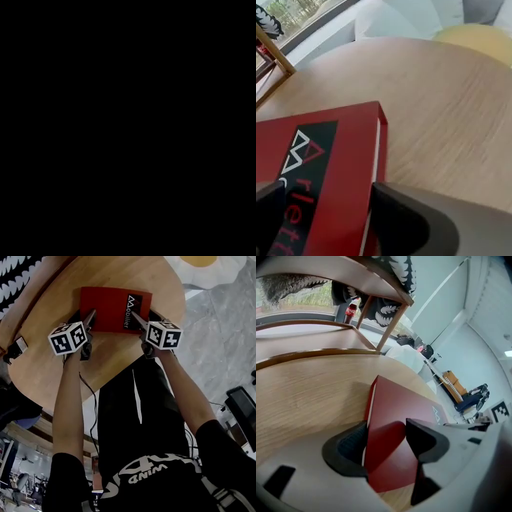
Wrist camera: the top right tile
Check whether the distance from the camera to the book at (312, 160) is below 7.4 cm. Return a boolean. False
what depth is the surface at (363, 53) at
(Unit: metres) 0.244
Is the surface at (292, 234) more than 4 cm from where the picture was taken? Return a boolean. True
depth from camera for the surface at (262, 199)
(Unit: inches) 1.9
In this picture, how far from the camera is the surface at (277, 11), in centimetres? 56.1
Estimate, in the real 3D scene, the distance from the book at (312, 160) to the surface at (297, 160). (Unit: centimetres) 1.4
